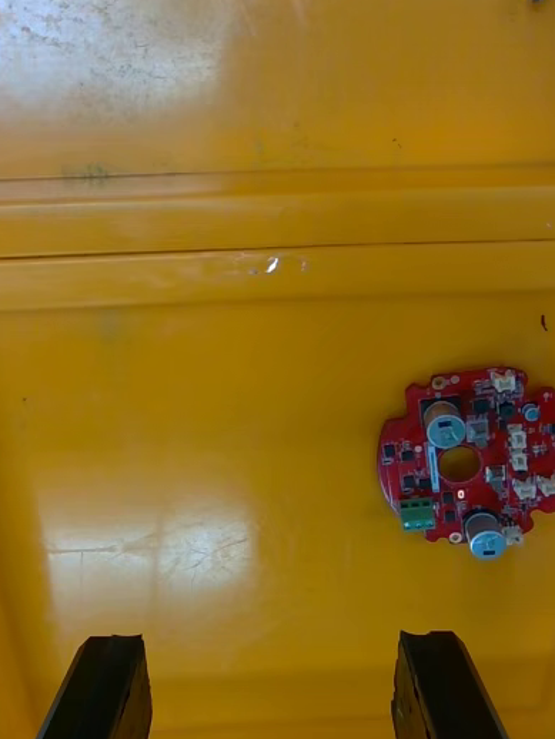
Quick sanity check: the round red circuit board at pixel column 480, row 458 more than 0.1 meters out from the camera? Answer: Yes
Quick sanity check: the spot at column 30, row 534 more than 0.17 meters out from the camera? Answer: Yes
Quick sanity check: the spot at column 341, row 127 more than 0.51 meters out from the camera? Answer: No
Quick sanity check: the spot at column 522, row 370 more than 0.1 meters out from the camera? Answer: Yes
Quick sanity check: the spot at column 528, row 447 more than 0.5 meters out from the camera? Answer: No
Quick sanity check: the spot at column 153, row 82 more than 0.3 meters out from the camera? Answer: No
